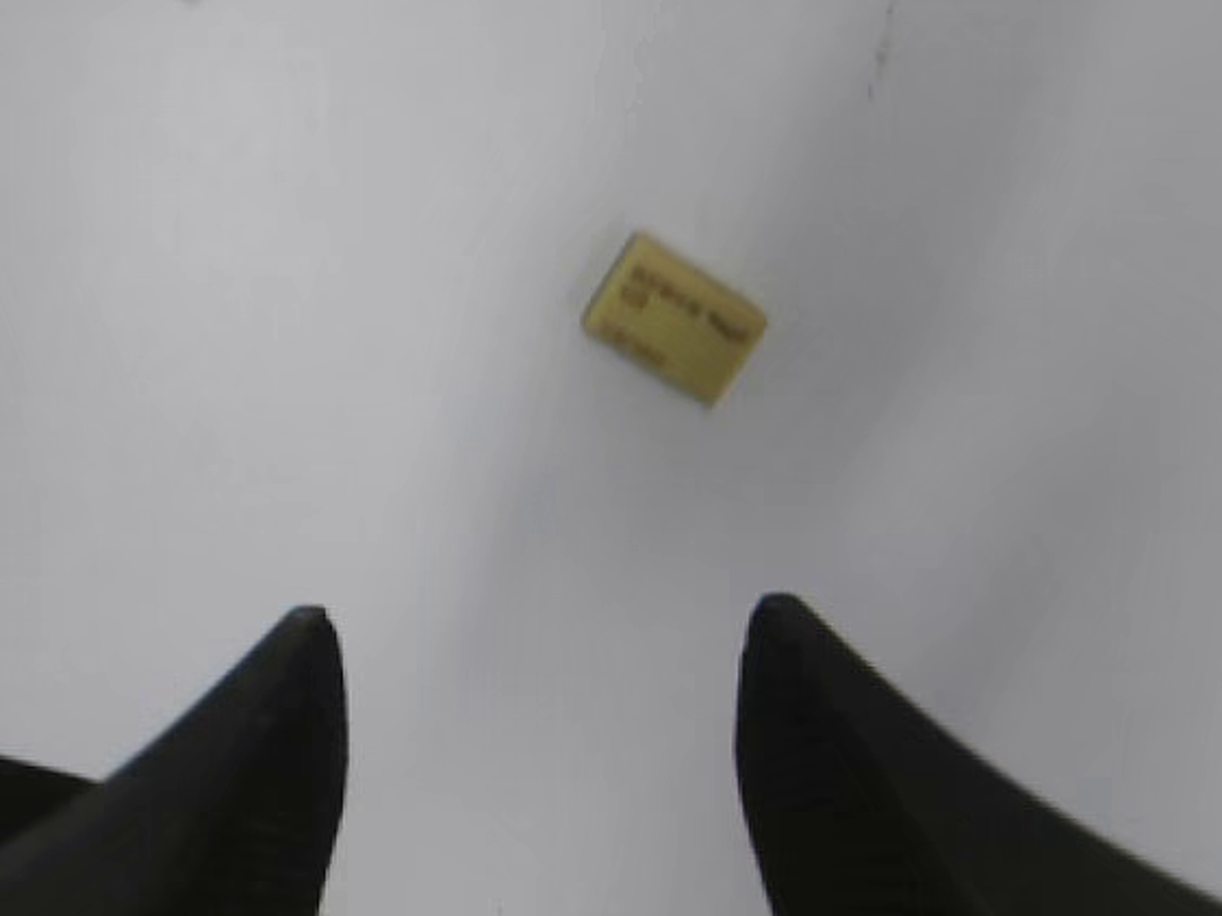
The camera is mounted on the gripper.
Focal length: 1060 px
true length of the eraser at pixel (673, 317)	3.3 cm
